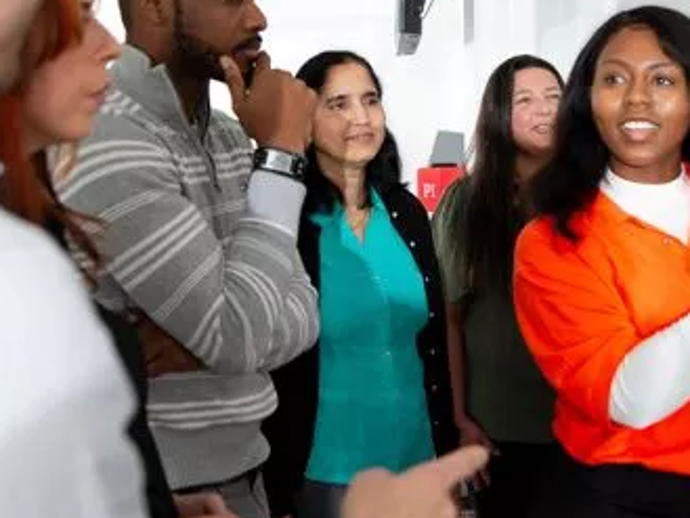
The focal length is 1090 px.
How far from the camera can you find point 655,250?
1.52 m

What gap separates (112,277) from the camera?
136cm

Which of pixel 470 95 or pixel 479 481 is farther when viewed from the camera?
pixel 470 95

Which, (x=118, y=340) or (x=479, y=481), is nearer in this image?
(x=118, y=340)

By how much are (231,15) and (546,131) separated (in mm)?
956

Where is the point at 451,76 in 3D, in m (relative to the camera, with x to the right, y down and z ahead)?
(0.58, -0.98, 5.80)

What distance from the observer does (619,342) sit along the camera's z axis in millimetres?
1449

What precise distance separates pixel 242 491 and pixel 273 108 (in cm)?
54

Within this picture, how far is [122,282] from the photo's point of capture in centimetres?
132

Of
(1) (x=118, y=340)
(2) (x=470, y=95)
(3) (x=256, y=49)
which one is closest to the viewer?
(1) (x=118, y=340)

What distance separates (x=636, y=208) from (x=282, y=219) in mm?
532

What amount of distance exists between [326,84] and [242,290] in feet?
3.67

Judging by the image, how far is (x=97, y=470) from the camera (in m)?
0.49

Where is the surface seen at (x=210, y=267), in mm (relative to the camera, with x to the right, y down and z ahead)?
(-156, 9, 1309)

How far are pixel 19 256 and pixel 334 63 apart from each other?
1.98 metres

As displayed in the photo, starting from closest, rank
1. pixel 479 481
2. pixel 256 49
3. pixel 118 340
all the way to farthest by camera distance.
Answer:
pixel 118 340 → pixel 256 49 → pixel 479 481

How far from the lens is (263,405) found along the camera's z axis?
156 cm

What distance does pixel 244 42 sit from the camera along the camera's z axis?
5.54ft

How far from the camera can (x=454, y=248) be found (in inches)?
93.2

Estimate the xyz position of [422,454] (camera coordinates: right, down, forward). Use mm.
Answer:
(158, 390, 2207)

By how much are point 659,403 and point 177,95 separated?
2.58 feet

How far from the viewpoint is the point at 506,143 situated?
238 centimetres

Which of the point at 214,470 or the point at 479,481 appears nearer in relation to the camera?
the point at 214,470
